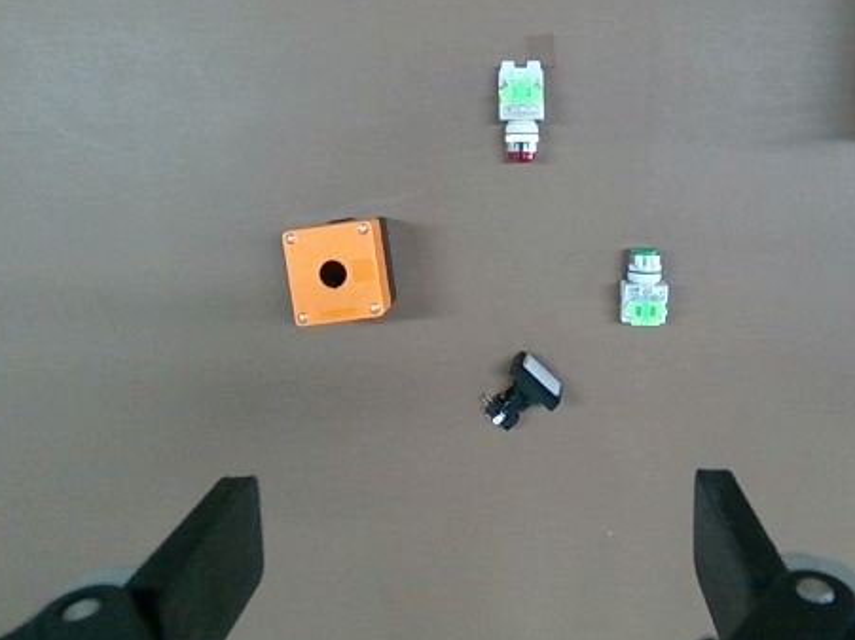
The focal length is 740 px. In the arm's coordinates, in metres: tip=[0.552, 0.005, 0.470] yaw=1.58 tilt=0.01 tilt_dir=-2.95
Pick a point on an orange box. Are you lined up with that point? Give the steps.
Orange box: at (340, 262)
Where the gripper would land: (519, 243)
Gap right in the picture: about -0.140 m
Gap up in the picture: about -0.006 m
Picture right, in the arm's axes = (cos(yaw), sin(yaw)) = (cos(1.58), sin(1.58)) = (-0.009, 1.000)
Picture up, in the arm's axes = (-sin(yaw), cos(yaw)) = (-1.000, -0.009)
Move = gap right * picture right + gap up * picture up = -0.140 * (-0.009, 1.000) + (-0.006) * (-1.000, -0.009) = (0.007, -0.140) m
Target = tip + move = (0.552, 0.005) + (0.007, -0.140) = (0.559, -0.135) m
Length of the move = sqrt(0.007^2 + (-0.140)^2) = 0.140 m
Lined up (within 0.02 m)? 0.140 >= 0.02, so no
